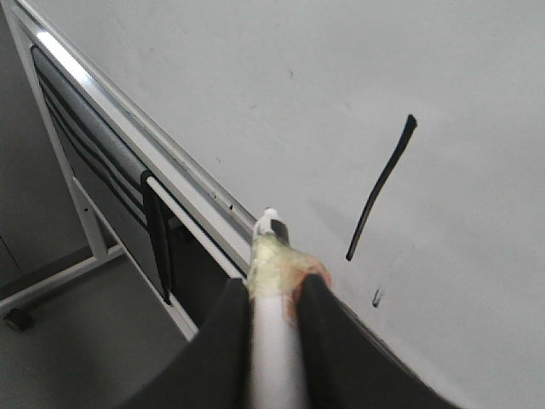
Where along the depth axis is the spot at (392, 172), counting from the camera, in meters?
0.188 m
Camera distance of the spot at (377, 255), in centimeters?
21.9 cm
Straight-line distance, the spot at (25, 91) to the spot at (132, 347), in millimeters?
688 mm
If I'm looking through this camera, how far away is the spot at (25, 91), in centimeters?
79.7 cm
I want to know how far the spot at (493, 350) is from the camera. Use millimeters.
185 mm
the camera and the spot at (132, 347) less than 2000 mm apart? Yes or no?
Yes
